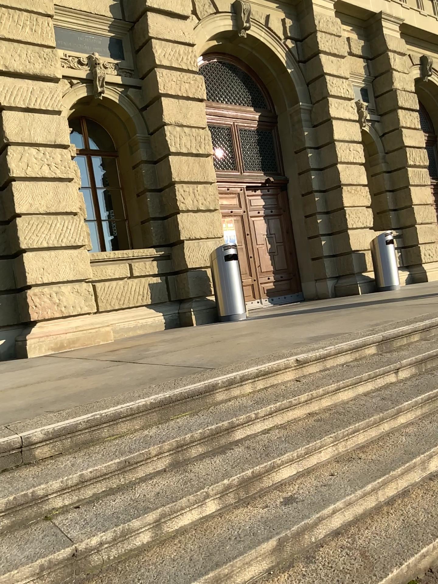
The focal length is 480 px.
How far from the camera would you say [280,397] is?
113 inches

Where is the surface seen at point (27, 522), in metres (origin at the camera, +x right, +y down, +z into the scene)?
(-0.73, 0.90, 1.85)

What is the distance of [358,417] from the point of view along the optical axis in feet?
8.75

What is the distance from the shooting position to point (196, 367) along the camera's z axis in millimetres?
3230

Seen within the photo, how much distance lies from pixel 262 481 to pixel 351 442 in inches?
22.3

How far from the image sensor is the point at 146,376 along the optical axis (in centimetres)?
308

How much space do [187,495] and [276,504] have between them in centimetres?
38

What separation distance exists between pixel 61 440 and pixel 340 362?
6.45 ft

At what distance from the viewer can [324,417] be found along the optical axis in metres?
2.68

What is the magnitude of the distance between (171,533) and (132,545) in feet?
0.51

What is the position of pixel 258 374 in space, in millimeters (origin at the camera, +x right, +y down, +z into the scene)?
(255, 566, 3100)

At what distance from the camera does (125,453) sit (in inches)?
87.8

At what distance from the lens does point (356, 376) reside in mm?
3268

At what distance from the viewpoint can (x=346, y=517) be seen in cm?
207

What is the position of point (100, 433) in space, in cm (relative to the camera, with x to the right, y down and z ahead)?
(-58, 72, 237)

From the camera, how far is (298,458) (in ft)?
7.75

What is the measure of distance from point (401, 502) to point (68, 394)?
5.93 ft
